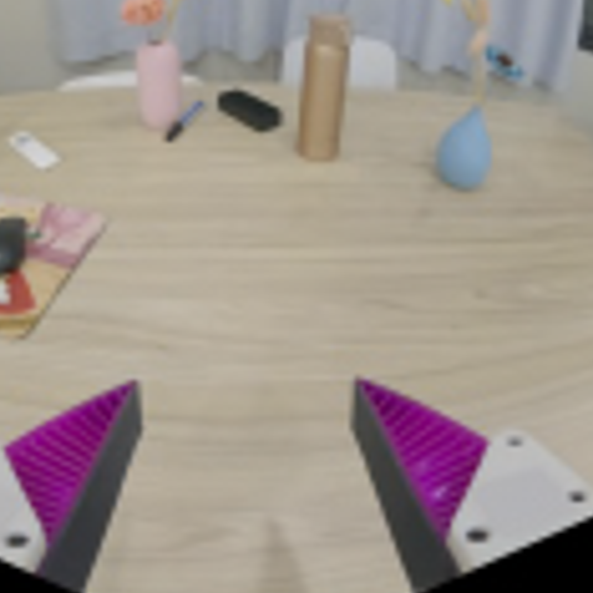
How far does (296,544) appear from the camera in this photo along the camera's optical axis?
0.952 feet

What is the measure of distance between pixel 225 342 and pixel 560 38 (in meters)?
1.56

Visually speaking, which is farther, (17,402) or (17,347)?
(17,347)

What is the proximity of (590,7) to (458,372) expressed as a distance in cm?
176.3

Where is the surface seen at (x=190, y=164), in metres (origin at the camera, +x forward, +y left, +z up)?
(0.603, 0.152, 0.187)

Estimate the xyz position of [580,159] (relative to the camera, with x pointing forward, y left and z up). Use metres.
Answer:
(0.791, -0.634, 0.264)

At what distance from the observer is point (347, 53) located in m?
0.52

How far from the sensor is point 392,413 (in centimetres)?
14.3

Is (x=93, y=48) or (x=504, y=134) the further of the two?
(x=93, y=48)

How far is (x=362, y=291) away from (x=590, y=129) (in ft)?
5.95

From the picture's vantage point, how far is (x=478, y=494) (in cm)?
8.9

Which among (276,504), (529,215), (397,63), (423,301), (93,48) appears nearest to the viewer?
(276,504)

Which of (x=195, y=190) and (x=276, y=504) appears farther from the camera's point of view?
(x=195, y=190)

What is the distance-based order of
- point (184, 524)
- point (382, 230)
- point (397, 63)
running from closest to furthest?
point (184, 524), point (382, 230), point (397, 63)

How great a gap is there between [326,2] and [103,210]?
971mm

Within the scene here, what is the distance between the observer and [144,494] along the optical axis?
300 mm

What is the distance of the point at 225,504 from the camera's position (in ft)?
1.00

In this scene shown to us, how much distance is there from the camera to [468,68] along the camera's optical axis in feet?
4.04

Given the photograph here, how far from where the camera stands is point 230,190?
0.57m

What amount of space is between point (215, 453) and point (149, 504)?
0.07 meters

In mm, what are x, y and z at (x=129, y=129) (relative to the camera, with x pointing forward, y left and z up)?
(659, 276, 272)

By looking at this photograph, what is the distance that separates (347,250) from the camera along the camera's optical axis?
514 millimetres

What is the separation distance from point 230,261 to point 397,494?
1.303ft
